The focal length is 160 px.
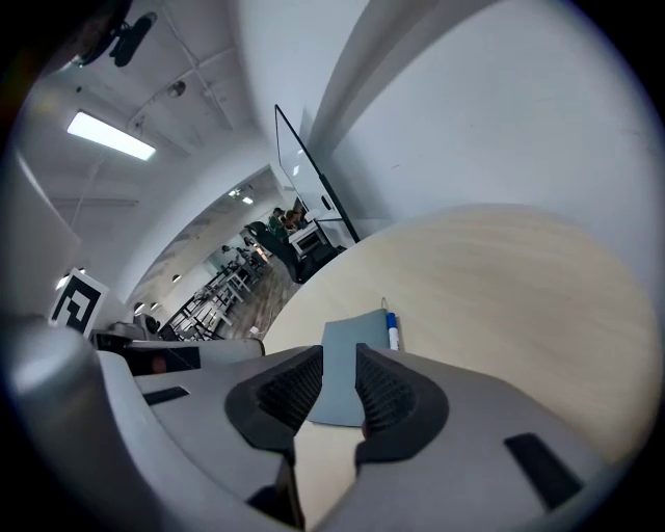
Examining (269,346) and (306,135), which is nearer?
(269,346)

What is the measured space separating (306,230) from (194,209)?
2.312 meters

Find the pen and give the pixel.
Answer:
(392,334)

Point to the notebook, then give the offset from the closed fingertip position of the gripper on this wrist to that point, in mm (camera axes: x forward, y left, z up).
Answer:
(348, 331), offset (238, -39, -96)

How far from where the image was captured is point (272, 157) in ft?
8.473

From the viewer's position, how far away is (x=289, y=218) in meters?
3.385

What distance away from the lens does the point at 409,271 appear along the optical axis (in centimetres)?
41.3

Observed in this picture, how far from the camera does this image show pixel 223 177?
2403 millimetres

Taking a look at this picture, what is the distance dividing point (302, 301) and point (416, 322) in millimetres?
442

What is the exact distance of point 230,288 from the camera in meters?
4.284

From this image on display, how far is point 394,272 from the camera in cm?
45.0

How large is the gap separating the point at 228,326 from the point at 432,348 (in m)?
4.318

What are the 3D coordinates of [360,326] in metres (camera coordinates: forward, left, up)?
(0.340, -0.057, -0.135)

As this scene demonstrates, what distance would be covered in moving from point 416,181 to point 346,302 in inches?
29.27

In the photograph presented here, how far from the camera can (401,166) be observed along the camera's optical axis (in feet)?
2.438

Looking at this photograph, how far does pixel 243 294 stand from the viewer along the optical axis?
478.5 centimetres

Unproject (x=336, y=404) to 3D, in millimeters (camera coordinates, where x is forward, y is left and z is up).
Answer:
(218, -2, -235)

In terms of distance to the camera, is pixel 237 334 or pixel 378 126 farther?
pixel 237 334

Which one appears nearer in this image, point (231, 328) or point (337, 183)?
point (337, 183)
